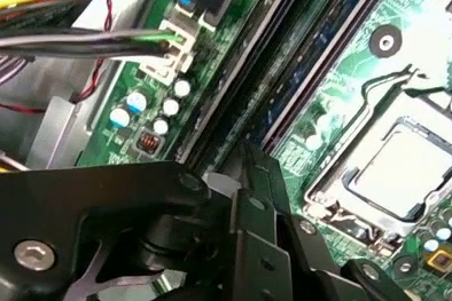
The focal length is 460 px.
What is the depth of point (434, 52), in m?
0.167
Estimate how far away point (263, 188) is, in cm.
14.3
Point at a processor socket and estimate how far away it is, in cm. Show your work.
Pixel: (406, 151)
Opposite edges: (343, 232), (443, 108)
Size in pixels = √((443 - 343)² + (232 - 108)²) = 159 px
Physical size ≈ 6.7 cm
Distance = focal length · physical size / size in pixels = 460 · 6.7 / 159 = 19.4 cm
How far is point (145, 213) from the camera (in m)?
0.105
